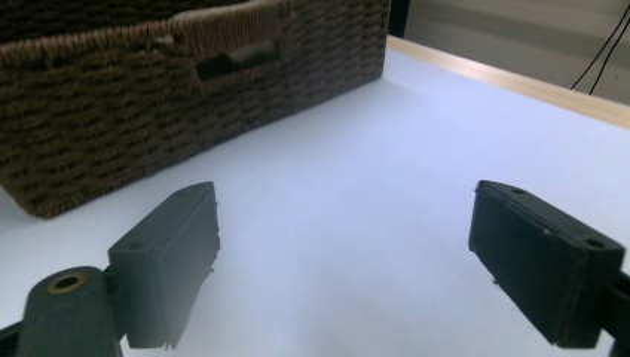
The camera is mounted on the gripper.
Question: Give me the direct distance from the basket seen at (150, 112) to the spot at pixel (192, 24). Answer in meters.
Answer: about 0.07 meters

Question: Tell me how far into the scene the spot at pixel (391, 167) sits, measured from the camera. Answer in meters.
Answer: about 0.27 meters

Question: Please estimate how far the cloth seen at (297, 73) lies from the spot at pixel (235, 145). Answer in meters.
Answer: not in this picture

